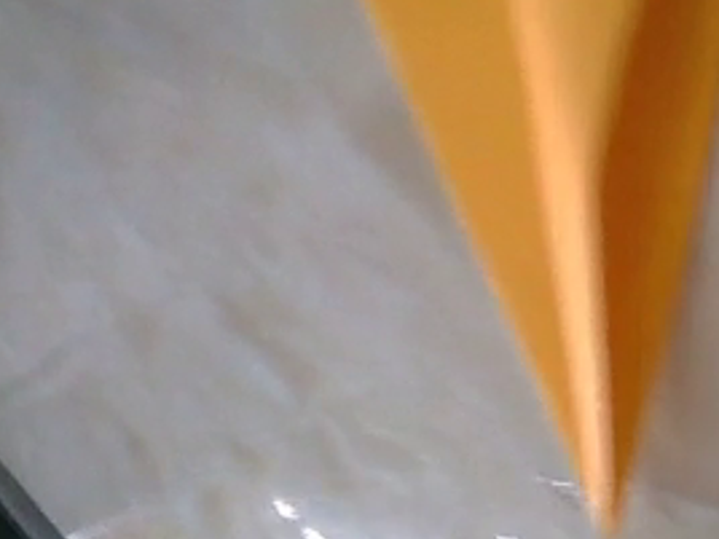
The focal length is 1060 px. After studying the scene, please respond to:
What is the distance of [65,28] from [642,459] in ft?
0.461

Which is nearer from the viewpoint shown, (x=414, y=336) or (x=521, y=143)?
(x=521, y=143)

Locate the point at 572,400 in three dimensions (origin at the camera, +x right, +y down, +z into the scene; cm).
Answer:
(2.3, 1.4, 11.5)

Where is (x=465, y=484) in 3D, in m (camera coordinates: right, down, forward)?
(0.015, 0.029, 0.144)

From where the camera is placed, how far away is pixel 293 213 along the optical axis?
0.516 ft

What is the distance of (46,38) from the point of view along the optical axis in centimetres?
21.2

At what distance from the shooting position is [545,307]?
116 mm

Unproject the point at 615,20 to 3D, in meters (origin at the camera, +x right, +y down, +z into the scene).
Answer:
(0.024, -0.023, 0.095)

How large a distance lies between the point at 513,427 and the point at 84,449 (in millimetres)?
173

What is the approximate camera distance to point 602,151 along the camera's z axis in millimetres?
102

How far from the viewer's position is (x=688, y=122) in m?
0.093

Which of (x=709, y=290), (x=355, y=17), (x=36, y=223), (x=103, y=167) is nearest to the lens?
(x=709, y=290)

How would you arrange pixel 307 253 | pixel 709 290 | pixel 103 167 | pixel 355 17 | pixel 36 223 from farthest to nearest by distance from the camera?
pixel 36 223, pixel 103 167, pixel 307 253, pixel 355 17, pixel 709 290

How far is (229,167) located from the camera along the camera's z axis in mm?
169

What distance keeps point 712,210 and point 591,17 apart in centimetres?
2.1

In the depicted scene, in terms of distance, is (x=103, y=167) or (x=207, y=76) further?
(x=103, y=167)

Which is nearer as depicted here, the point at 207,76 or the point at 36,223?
the point at 207,76

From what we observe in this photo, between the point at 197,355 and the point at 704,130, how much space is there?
0.422 ft

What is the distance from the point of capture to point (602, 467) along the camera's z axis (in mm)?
113

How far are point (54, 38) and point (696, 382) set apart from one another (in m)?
0.151

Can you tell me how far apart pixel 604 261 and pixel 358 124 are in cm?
4.5

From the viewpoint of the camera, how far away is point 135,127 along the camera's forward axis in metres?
0.191

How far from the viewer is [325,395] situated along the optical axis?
16.7 cm
